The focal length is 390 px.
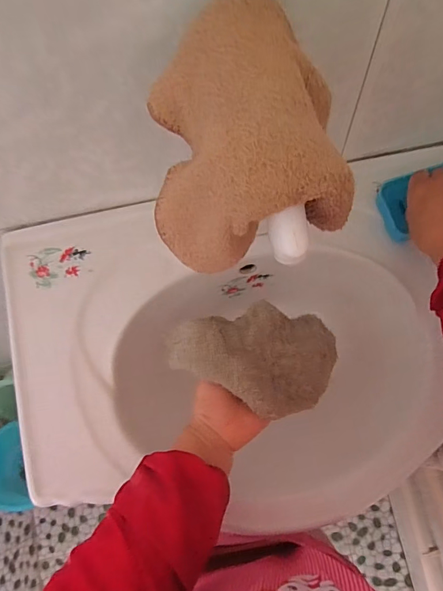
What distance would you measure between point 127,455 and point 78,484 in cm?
5.9

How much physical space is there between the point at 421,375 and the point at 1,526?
45.00 inches

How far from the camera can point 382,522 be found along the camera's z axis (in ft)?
3.56

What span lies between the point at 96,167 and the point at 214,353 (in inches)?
9.53

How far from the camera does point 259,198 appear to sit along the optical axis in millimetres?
217

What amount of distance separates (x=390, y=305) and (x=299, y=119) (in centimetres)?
34.5

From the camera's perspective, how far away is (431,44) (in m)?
0.38

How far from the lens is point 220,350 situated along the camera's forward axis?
0.39m

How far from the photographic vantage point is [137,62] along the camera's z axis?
359 mm

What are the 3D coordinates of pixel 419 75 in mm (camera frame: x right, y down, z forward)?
(206, -222, 417)

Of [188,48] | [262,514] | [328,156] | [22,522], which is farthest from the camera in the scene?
[22,522]

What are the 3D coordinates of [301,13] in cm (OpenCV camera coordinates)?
(6.6, -22.0, 33.7)

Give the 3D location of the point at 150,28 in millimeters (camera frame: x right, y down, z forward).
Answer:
(-51, -200, 333)

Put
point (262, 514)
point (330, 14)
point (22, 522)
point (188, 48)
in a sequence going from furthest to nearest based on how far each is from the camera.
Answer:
point (22, 522) > point (262, 514) > point (330, 14) > point (188, 48)

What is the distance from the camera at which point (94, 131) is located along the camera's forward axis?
1.360 ft

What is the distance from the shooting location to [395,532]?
106.8cm

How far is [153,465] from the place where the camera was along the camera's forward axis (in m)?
0.34

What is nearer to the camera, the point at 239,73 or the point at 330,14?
the point at 239,73

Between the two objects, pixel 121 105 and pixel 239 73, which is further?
pixel 121 105

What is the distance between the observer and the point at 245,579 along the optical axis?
13.89 inches

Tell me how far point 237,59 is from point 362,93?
254 millimetres

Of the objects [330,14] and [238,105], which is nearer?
[238,105]

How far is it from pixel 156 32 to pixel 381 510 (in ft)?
4.13
